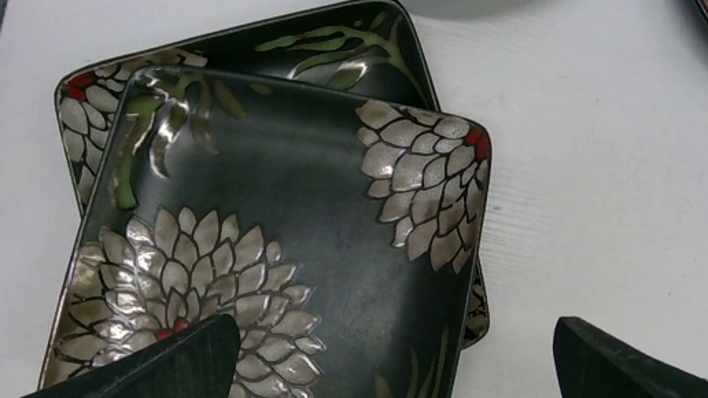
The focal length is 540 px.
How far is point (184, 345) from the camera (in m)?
0.117
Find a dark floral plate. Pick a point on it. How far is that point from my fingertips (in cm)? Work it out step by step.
Where the fingertips would meet: at (395, 326), depth: about 14.9 cm
Dark floral plate: at (309, 212), depth: about 27.8 cm
Ahead = object depth - fingertip depth = 27.8 - 14.9 = 12.9 cm
Right of the fingertips: about -4.9 cm
Down from the fingertips: about -4.5 cm
Distance = sqrt(ahead^2 + right^2 + down^2) = sqrt(12.9^2 + (-4.9)^2 + (-4.5)^2) = 14.5 cm
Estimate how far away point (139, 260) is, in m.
0.272
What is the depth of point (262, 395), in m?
0.263
